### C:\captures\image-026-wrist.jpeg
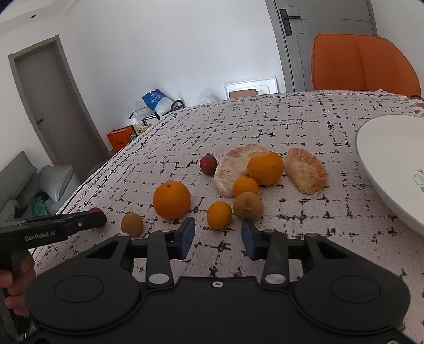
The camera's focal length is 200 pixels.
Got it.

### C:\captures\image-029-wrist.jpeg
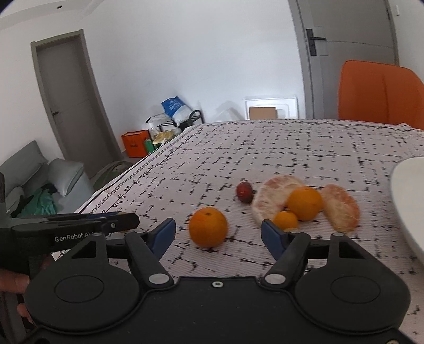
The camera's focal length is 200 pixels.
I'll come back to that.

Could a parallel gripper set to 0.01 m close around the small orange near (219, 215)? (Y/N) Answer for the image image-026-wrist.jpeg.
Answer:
N
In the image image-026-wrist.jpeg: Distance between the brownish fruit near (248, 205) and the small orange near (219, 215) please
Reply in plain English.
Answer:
Just about 0.027 m.
